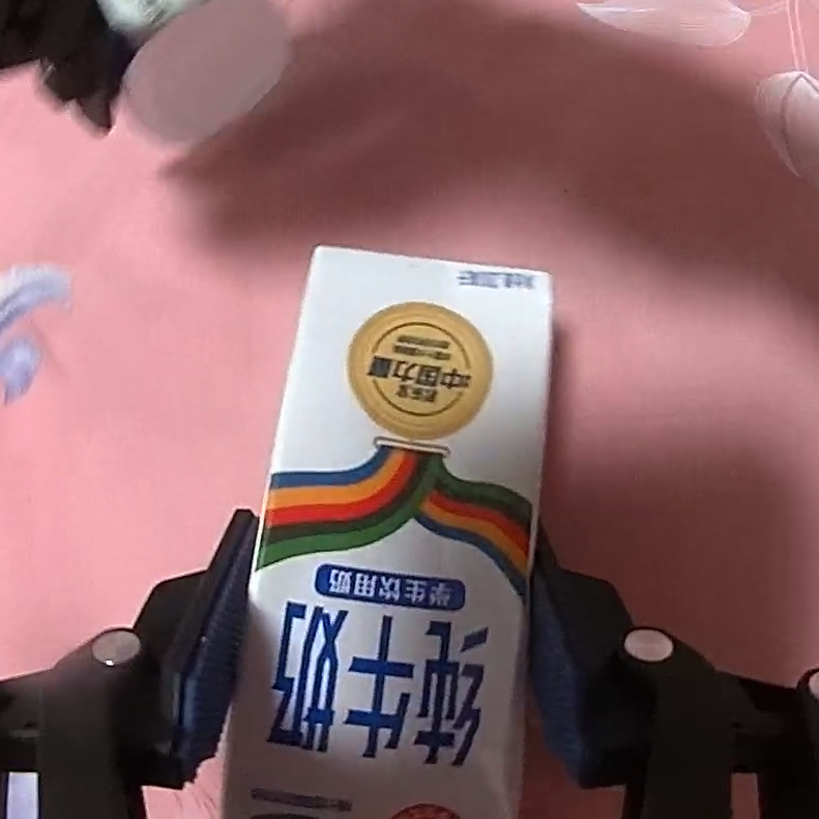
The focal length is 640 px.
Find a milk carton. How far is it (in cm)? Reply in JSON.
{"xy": [379, 707], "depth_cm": 9.1}
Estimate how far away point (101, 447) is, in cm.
15.3
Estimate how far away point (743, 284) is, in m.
0.149
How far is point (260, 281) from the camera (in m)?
0.169
